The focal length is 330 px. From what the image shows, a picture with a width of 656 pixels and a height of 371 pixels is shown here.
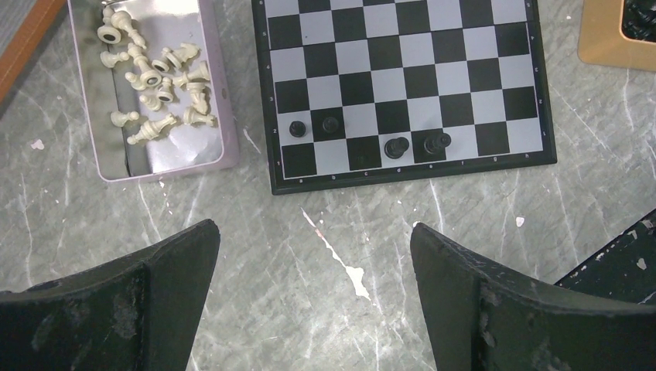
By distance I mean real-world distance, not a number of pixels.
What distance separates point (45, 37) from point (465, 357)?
18.24 inches

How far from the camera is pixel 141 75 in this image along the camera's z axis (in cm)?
32.2

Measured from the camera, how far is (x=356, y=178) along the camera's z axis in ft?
1.07

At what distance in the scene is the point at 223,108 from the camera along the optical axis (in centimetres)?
31.0

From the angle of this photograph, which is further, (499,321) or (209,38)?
(209,38)

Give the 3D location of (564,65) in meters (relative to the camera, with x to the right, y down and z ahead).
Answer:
(0.245, -0.127, 0.342)

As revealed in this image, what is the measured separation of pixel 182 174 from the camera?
328 millimetres

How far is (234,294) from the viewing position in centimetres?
34.1

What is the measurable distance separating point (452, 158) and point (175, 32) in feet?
1.01

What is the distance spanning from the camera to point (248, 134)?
34.3 centimetres

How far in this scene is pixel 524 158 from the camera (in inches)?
12.78

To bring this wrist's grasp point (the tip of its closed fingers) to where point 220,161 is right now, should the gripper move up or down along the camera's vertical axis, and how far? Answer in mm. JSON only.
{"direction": "up", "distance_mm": 41}

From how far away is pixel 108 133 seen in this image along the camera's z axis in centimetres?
31.7

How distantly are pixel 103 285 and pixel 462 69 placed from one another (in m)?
0.34

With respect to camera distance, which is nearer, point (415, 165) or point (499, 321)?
point (499, 321)

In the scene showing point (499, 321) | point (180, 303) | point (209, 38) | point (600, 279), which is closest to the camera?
point (499, 321)

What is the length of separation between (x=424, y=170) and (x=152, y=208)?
0.28 metres

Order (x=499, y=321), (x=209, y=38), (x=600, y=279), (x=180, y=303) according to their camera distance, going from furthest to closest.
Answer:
(x=600, y=279) → (x=209, y=38) → (x=180, y=303) → (x=499, y=321)

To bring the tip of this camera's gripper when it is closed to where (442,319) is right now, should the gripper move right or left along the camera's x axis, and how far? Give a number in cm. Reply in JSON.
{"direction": "right", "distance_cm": 4.4}

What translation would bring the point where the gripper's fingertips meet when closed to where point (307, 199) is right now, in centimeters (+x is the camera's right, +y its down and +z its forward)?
(-1.4, -0.6, 19.2)

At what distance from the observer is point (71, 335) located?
0.210ft

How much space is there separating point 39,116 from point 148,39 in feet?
0.46

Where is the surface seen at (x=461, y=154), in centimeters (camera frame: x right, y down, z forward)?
(13.1, -3.2, 32.4)

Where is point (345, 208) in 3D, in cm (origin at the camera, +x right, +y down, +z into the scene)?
(1.9, 2.1, 34.1)

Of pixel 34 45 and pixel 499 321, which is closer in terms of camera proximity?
pixel 499 321

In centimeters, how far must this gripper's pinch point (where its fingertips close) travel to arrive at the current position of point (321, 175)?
17.8

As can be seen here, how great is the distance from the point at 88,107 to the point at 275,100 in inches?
6.50
